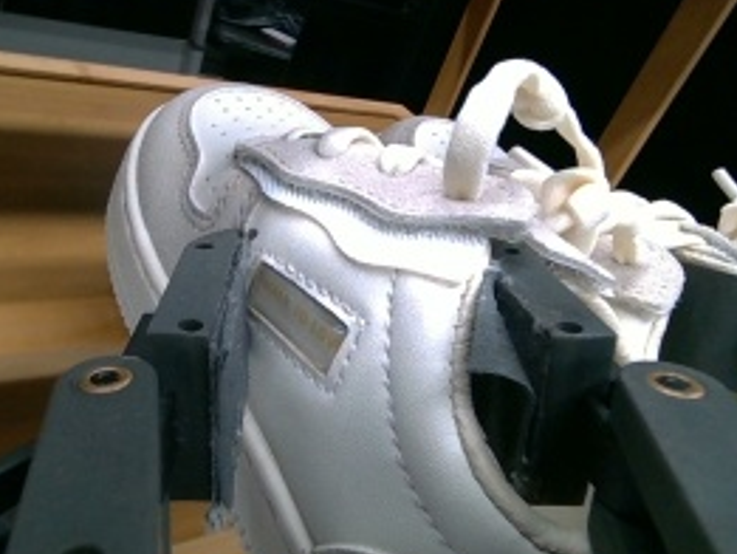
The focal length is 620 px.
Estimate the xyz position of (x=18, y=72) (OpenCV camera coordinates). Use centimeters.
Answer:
(-18.5, -10.9, 30.1)

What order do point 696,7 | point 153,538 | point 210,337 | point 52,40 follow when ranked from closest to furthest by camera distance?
point 153,538
point 210,337
point 696,7
point 52,40

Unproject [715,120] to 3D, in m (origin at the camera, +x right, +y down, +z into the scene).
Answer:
(0.575, -0.263, 1.079)

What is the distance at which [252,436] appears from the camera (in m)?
0.09

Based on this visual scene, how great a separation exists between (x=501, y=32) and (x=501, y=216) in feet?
4.73

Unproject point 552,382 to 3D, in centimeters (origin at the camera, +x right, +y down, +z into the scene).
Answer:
(2.2, 1.3, 7.6)

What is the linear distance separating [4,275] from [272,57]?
1.93 meters

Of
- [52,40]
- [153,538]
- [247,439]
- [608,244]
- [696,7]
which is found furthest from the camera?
[52,40]

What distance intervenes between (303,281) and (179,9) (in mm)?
2024

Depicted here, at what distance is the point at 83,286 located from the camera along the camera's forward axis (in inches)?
7.84

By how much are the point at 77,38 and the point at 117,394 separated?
6.212 ft

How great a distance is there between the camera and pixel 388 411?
3.41 inches

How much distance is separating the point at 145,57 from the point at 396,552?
6.349 feet

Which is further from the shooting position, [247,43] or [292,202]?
[247,43]

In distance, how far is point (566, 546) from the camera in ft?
0.27

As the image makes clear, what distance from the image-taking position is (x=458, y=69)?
424 mm

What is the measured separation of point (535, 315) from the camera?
0.08m

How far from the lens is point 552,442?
0.08 meters

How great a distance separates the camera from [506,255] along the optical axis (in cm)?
9.7

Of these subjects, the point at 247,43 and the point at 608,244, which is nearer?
the point at 608,244

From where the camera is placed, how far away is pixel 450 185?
9.7 centimetres

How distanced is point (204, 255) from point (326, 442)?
0.03m

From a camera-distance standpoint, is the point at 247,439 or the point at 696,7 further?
the point at 696,7
